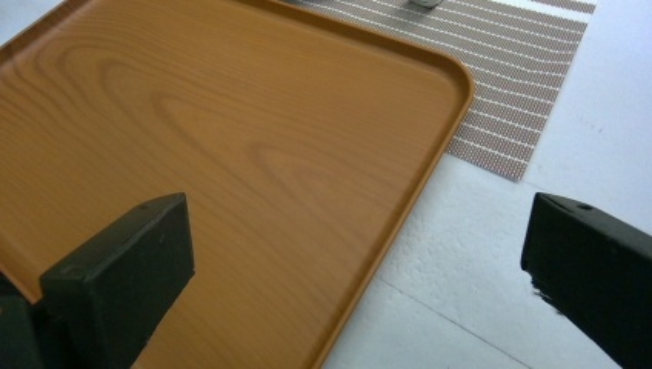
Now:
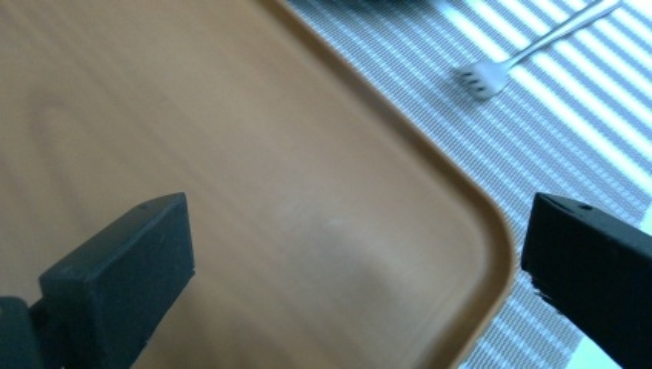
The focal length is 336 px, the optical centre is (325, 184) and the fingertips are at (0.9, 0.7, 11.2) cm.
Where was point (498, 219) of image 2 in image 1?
[458, 67]
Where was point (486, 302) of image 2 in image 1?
[455, 114]
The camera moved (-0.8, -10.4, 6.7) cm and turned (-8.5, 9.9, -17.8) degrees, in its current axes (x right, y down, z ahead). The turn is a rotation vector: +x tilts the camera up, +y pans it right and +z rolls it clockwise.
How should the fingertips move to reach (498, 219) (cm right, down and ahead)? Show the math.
In image 1: (458, 67)
Lens distortion: small
Corrected for the turn = (458, 67) rotated by (8.5, -9.9, 17.8) degrees = (437, 56)
Shift in y = 56 - 219 = -163 px
Pixels from centre = 56 - 184 = -128 px
Depth = (focal length * move down - pixels from centre * move ahead) / shift = (336 * (-10.4) - (-128) * 6.7) / (-163) = (-3494.4 - (-857.6)) / (-163) = -2636.8 / (-163) = 16.2 cm
Right of the camera = (x - centre x) * depth / focal length = (498 - 325) * 16.2 / 336 = 8.3 cm
Down from the camera = (y - centre y) * depth / focal length = (219 - 184) * 16.2 / 336 = 1.7 cm
Offset = (right, down, depth) - fingertips = (8.3, 1.7, 16.2) - (0.9, 0.7, 11.2) = (7.4, 1.0, 5.0) cm
Between the fingers? no
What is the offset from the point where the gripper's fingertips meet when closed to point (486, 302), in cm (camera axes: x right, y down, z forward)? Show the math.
In image 1: (455, 114)
Lens distortion: small
Corrected for the turn = (455, 114) rotated by (8.5, -9.9, 17.8) degrees = (418, 100)
Shift in y = 100 - 302 = -202 px
Pixels from centre = 100 - 184 = -84 px
Depth = (focal length * move down - pixels from centre * move ahead) / shift = (336 * (-10.4) - (-84) * 6.7) / (-202) = (-3494.4 - (-562.8)) / (-202) = -2931.6 / (-202) = 14.5 cm
Right of the camera = (x - centre x) * depth / focal length = (486 - 325) * 14.5 / 336 = 6.9 cm
Down from the camera = (y - centre y) * depth / focal length = (302 - 184) * 14.5 / 336 = 5.1 cm
Offset = (right, down, depth) - fingertips = (6.9, 5.1, 14.5) - (0.9, 0.7, 11.2) = (6.0, 4.4, 3.3) cm
Between the fingers? no
